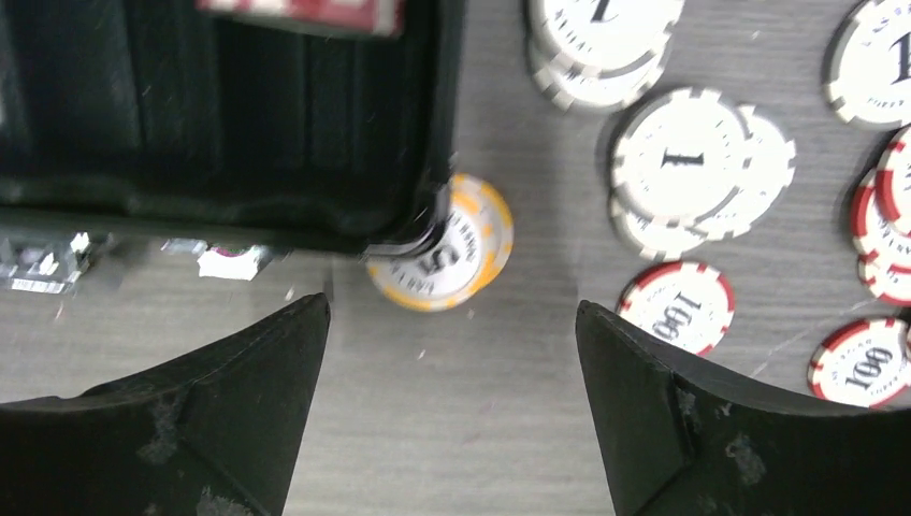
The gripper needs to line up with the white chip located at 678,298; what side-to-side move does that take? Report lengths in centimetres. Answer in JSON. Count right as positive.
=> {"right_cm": 7.7}
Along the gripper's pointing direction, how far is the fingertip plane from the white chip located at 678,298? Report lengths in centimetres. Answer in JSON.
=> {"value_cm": 0.7}
